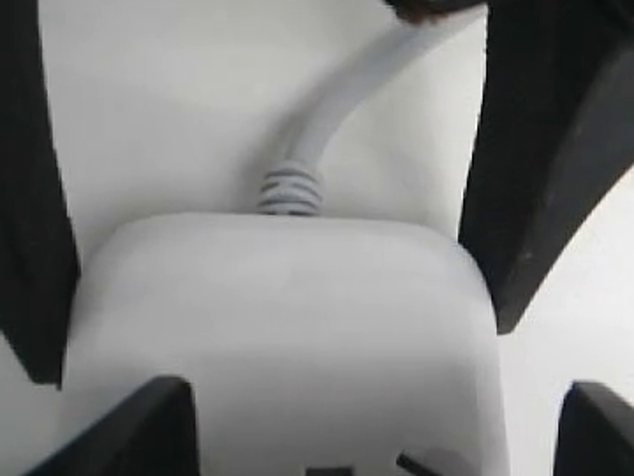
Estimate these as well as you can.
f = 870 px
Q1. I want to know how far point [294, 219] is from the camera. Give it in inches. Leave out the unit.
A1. 6.1

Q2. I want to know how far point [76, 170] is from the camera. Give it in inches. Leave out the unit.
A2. 7.2

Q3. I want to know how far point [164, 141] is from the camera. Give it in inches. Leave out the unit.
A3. 7.3

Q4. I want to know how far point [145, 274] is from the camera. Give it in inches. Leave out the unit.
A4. 5.7

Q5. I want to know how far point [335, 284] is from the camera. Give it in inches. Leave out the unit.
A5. 5.8

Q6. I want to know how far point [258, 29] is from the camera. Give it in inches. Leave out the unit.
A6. 7.9

